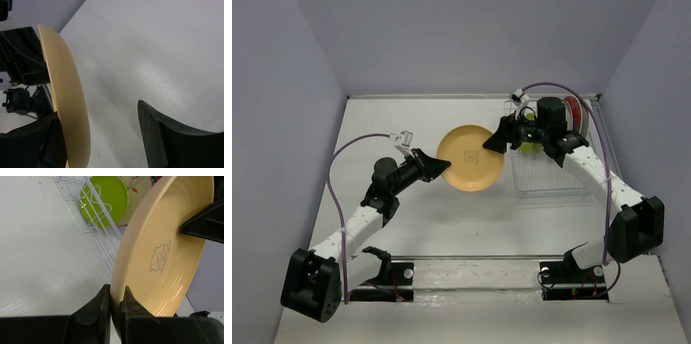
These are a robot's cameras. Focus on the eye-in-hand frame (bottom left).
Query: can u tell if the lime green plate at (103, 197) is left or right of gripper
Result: In this image, the lime green plate at (103, 197) sits on the gripper's left.
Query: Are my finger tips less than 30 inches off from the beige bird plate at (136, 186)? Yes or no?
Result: Yes
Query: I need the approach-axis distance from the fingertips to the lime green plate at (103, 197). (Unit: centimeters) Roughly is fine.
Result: Along the gripper's pointing direction, the lime green plate at (103, 197) lies ahead of the fingertips by 37 centimeters.
